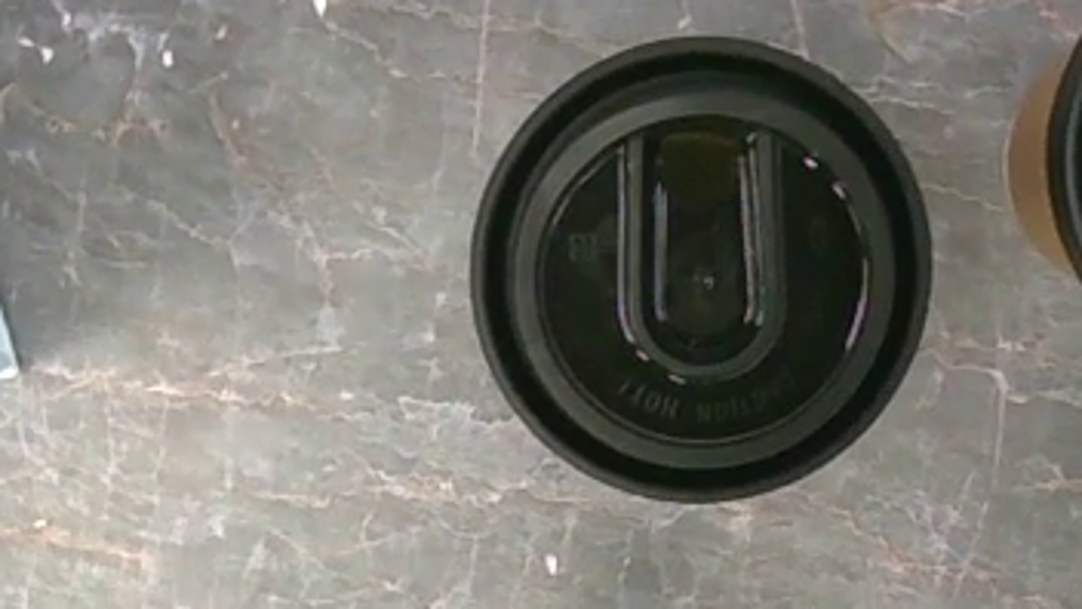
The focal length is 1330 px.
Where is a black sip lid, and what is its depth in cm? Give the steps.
Pixel: (699, 250)
Edges: (702, 41), (702, 499)
Size in the image = 499 − 41 = 458 px
Actual size ≈ 8.8 cm
Distance = focal length × actual size / size in the image = 1330 × 8.8 / 458 = 25.6 cm
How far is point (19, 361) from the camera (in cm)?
35.8
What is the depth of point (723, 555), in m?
0.363
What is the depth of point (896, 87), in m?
0.335
